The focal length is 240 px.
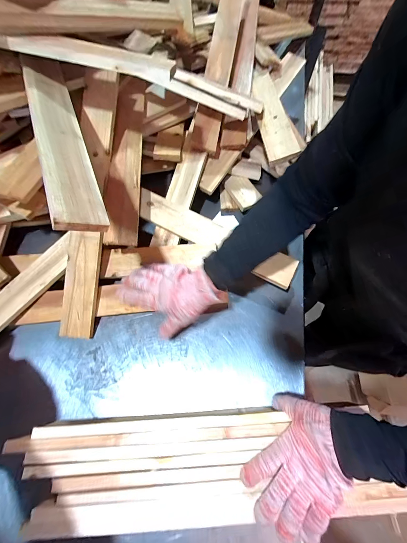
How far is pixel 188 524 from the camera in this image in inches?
11.78

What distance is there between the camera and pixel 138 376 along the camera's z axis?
434mm

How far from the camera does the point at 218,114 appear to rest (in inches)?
20.89

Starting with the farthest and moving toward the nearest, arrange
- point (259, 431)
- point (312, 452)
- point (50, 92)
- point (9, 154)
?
point (9, 154) > point (50, 92) > point (259, 431) > point (312, 452)

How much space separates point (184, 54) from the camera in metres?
0.694

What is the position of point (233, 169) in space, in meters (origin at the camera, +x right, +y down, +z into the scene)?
(0.073, -0.253, 0.584)

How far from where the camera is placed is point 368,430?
27.9 cm

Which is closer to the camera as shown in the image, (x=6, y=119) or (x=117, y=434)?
(x=117, y=434)

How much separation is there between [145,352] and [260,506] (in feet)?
0.906

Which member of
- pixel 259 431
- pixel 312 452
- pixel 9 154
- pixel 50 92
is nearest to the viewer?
pixel 312 452

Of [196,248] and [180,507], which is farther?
[196,248]

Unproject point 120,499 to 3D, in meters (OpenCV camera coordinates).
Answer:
(-0.109, 0.301, 0.311)

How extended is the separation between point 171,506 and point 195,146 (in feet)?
2.089

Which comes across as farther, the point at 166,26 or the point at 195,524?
the point at 166,26

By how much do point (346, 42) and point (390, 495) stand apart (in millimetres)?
2447

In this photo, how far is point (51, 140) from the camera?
1.036 ft

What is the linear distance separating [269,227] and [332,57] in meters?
2.209

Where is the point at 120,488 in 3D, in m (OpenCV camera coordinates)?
(-0.112, 0.291, 0.317)

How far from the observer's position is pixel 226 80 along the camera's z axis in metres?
0.569

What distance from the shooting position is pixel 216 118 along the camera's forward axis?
1.765 feet

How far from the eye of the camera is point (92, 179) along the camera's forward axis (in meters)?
0.321

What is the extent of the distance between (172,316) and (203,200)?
0.338 meters

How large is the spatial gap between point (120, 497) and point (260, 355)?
0.292 meters
